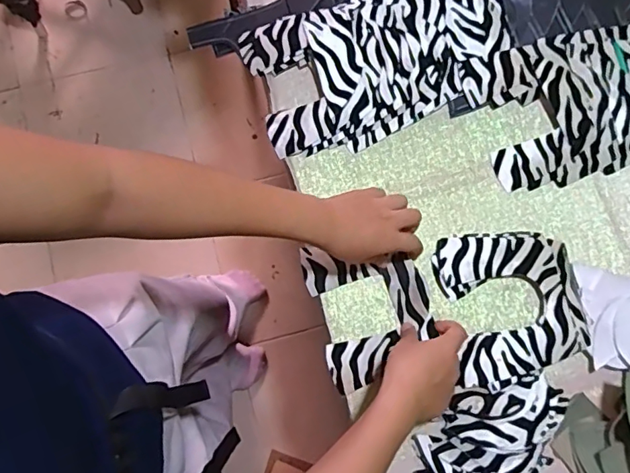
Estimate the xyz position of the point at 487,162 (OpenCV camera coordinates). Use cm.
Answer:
(19.7, -8.5, 59.0)

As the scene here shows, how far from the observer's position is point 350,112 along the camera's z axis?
1.891ft

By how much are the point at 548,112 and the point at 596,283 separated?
0.199 metres

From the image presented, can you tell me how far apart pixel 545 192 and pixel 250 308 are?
86.7 cm

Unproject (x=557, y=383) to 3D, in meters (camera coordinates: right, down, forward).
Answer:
(0.255, 0.155, 0.543)

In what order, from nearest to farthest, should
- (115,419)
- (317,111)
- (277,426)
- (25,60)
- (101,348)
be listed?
1. (115,419)
2. (101,348)
3. (317,111)
4. (277,426)
5. (25,60)

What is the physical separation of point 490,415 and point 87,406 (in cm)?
37.7

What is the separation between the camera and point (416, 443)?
20.88 inches

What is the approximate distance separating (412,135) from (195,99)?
0.935 m

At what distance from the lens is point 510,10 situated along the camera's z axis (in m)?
0.597

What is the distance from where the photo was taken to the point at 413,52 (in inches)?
23.25

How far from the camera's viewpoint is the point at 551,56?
59.0 cm

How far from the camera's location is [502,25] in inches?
23.43

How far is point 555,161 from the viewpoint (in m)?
0.585

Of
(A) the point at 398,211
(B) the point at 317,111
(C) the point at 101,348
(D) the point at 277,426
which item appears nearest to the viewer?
(C) the point at 101,348

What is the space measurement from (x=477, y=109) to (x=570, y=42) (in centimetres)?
13.1

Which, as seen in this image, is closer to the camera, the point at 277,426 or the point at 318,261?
the point at 318,261

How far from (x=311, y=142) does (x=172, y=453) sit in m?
0.374

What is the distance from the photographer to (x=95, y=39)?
144.6 cm

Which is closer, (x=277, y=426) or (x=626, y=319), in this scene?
(x=626, y=319)

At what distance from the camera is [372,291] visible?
56.5cm

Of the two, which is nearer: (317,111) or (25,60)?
(317,111)

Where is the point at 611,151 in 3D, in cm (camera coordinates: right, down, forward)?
(33.8, -9.7, 58.8)
